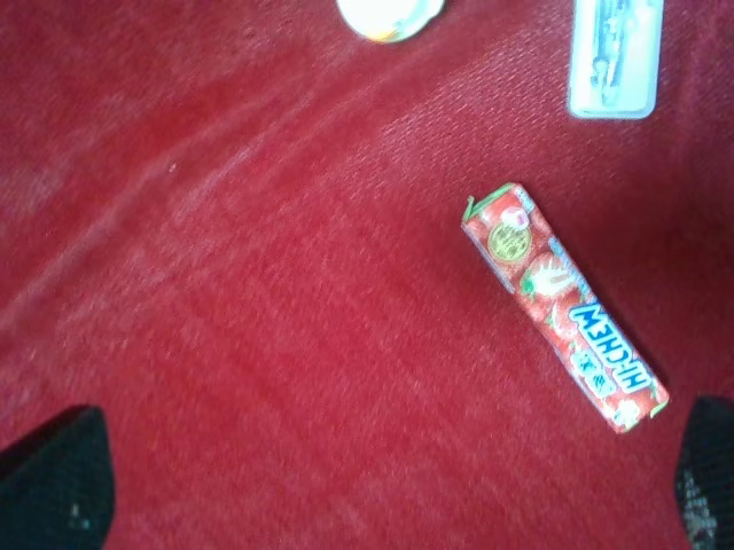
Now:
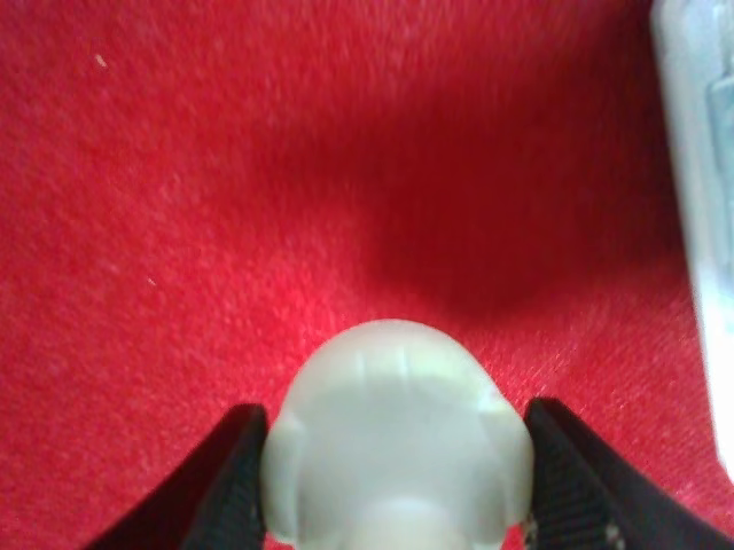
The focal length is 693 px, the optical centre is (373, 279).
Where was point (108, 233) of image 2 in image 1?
out of view
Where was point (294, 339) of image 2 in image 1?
out of view
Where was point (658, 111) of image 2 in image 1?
out of view
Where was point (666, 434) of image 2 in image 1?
[537, 85]
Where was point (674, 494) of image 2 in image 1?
[532, 130]
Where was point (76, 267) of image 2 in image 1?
out of view
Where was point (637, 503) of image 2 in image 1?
on the gripper
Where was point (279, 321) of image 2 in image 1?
out of view
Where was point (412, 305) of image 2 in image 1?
out of view
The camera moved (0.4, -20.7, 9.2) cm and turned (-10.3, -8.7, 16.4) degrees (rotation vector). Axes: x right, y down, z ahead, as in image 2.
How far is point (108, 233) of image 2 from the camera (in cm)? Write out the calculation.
Match in image 1: out of view, so can't triangulate
Depth by eye ~ 16.9 cm
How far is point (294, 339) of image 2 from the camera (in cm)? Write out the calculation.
Match in image 1: out of view, so can't triangulate
Depth by eye ~ 17.9 cm
